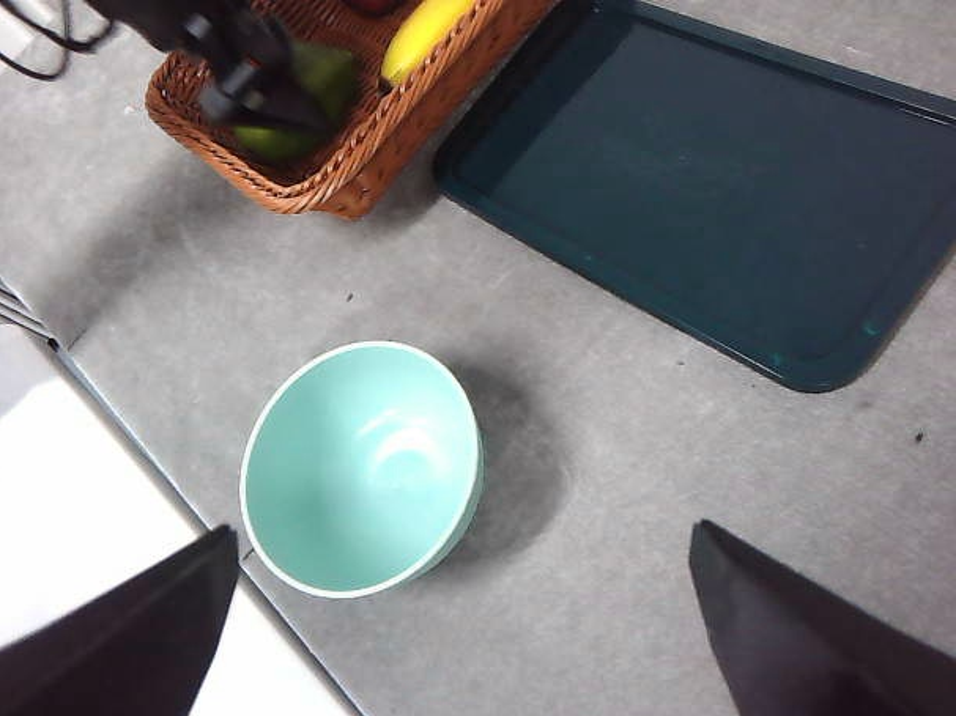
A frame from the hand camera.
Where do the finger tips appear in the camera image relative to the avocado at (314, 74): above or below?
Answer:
below
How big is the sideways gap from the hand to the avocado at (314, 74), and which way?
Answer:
0.095 m left
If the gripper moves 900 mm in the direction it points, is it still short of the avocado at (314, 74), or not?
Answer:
no
